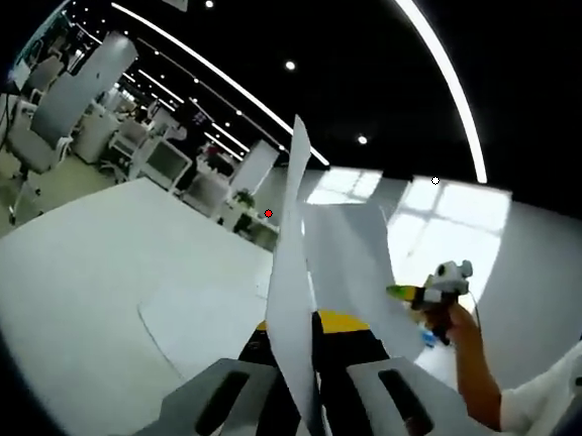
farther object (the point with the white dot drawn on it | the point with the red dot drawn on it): The point with the red dot drawn on it.
